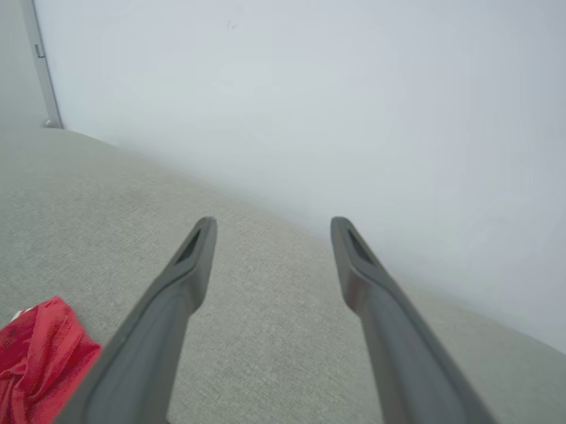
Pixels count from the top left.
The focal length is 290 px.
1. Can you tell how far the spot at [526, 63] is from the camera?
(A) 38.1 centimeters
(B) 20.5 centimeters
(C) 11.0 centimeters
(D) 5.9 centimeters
A
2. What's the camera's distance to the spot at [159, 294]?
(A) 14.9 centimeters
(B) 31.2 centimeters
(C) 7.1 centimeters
C
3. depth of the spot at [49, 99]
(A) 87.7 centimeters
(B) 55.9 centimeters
A
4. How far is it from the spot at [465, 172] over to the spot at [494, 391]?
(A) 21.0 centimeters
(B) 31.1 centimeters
B
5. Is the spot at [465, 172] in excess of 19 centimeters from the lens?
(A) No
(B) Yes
B
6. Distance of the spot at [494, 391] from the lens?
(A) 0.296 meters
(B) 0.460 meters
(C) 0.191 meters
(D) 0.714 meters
A
